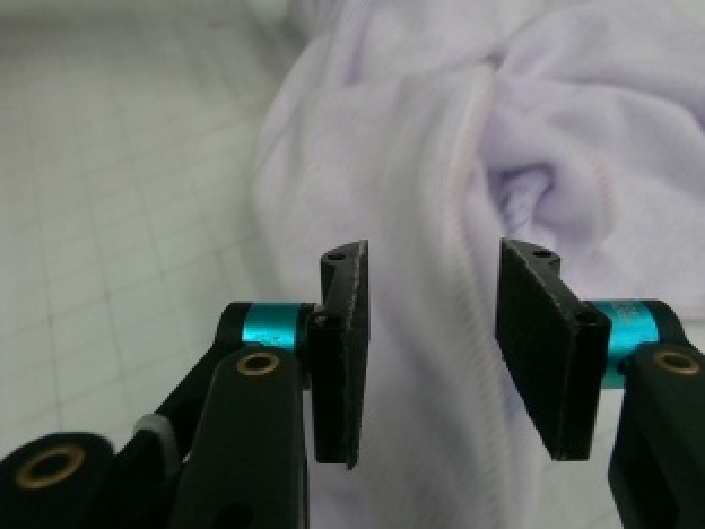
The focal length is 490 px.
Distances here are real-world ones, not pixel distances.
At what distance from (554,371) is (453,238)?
0.043 meters

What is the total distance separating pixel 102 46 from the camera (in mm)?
318

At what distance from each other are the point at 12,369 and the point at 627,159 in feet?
0.900

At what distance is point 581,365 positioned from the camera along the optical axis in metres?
0.070

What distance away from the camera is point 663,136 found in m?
0.221

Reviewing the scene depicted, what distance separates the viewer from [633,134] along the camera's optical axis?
225 mm

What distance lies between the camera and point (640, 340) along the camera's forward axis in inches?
2.81

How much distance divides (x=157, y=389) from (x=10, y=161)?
0.547ft

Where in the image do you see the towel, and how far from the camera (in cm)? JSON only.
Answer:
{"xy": [638, 163], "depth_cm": 21.8}

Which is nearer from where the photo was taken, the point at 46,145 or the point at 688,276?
the point at 688,276

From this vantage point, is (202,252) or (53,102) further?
(53,102)

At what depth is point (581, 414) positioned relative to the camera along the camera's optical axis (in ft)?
0.235

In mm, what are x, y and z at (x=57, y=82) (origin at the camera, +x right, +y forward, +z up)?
(-174, 301, 108)

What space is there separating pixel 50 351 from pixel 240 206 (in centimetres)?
9.5

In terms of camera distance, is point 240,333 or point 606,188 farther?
point 606,188

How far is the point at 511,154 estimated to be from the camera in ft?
0.644

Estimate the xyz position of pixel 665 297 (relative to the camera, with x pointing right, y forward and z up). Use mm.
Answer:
(120, 180, -13)

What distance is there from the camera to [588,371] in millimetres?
70
